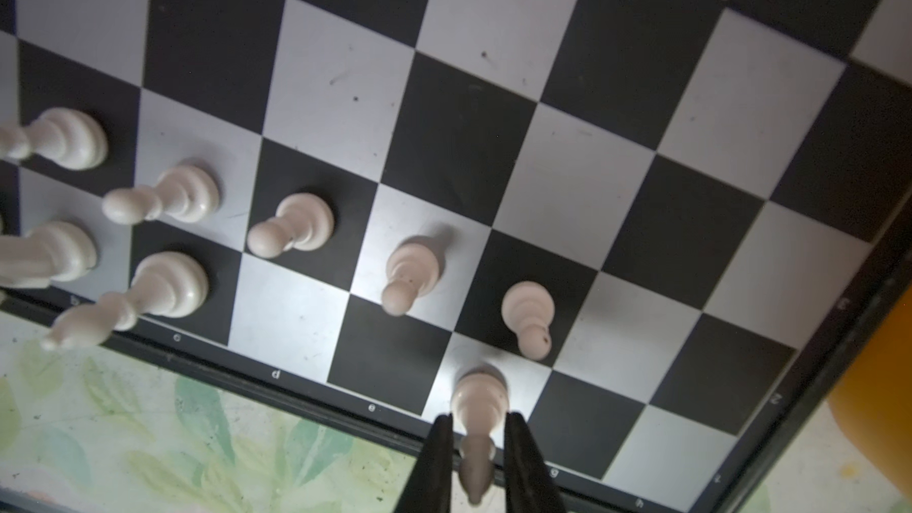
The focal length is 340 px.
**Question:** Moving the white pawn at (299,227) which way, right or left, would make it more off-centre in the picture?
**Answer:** Left.

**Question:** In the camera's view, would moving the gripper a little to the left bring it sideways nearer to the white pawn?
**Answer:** Yes.

